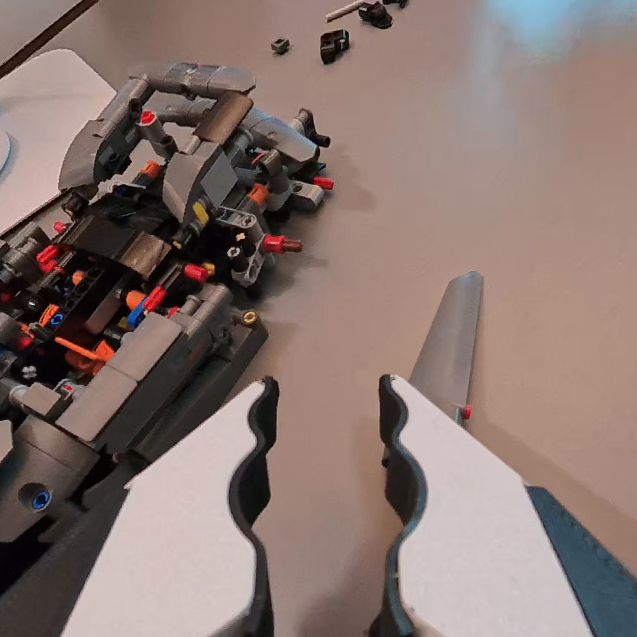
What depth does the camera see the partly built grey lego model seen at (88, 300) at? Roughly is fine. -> 8 inches
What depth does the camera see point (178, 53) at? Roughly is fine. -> 15 inches
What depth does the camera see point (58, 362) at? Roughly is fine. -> 8 inches
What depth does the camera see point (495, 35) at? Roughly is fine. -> 12 inches
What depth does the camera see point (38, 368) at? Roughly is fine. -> 7 inches
